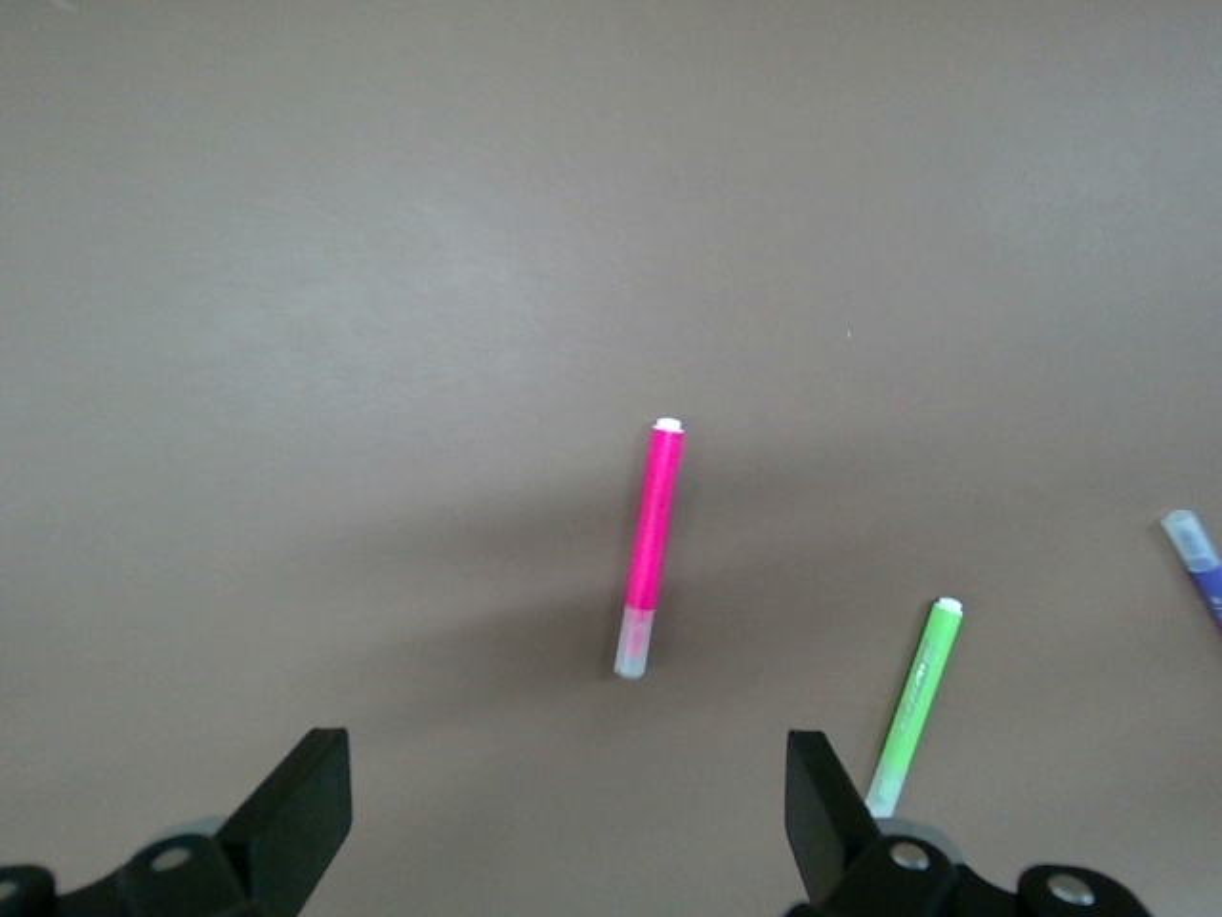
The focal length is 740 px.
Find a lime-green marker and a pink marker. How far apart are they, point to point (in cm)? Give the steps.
Lime-green marker: at (917, 703), depth ~ 40.6 cm
Pink marker: at (652, 543), depth ~ 36.8 cm
Difference across the image ~ 17.5 cm
Depth difference = 40.6 - 36.8 = 3.8 cm
Total distance = sqrt(difference across the image**2 + depth difference**2) = sqrt(17.5**2 + 3.8**2) = 17.9 cm
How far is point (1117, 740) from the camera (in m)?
0.439
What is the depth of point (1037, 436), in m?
0.411
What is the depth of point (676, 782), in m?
0.399
